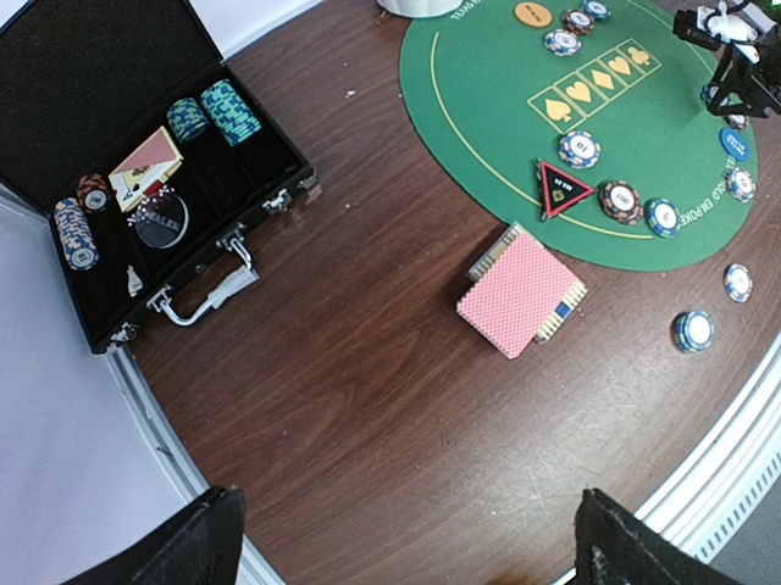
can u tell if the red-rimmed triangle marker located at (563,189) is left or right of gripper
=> right
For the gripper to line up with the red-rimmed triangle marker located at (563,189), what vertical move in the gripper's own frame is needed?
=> up: 38 mm
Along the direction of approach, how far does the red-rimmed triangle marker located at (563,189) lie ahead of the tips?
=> about 320 mm
